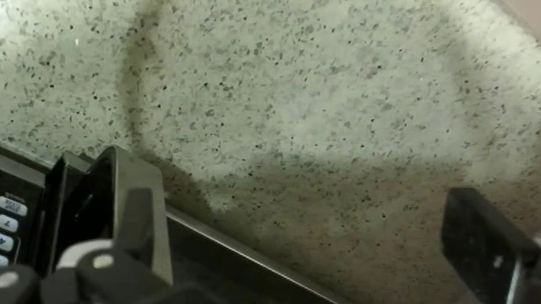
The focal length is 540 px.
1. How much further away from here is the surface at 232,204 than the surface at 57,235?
0.142 m
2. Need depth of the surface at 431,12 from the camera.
0.363 m
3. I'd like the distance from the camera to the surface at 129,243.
0.122 m
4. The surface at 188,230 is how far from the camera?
0.387 m
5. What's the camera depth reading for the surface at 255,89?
0.361 m
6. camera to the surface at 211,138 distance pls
0.373 m
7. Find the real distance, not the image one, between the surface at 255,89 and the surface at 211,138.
0.046 m
